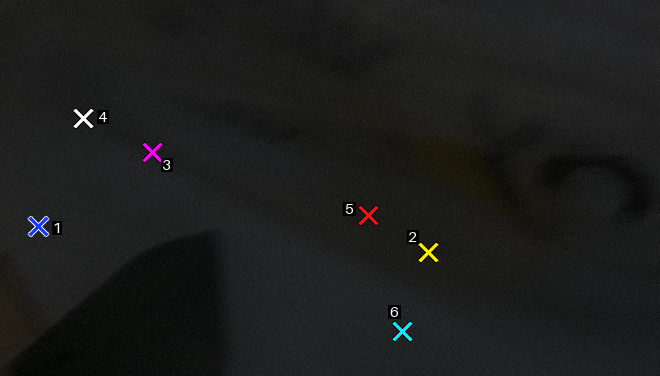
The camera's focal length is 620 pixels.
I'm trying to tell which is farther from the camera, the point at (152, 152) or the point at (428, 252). point at (152, 152)
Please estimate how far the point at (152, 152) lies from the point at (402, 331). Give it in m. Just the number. 0.134
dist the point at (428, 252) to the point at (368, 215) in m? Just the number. 0.026
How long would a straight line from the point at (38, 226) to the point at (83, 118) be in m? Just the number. 0.064
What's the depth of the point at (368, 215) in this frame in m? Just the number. 0.200
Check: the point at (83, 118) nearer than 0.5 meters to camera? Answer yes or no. yes
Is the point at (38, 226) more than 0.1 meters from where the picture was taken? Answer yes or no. yes
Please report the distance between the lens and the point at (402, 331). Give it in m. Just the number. 0.165
